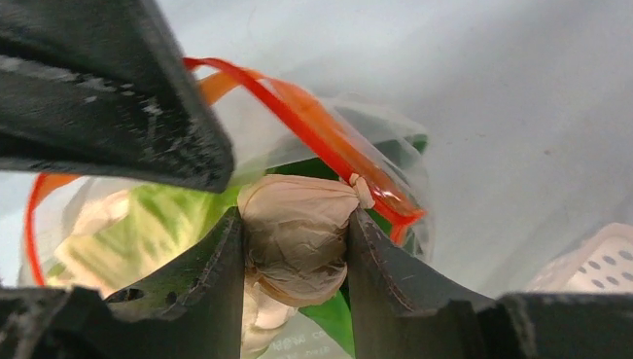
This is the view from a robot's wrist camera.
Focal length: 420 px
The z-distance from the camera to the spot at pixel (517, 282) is 33.7 centimeters.
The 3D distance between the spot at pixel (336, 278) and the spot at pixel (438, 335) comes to 9.0 centimeters.
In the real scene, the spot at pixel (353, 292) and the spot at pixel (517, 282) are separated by 26.6 centimeters, point to point.
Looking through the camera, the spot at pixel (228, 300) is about 9.3 centimeters away.
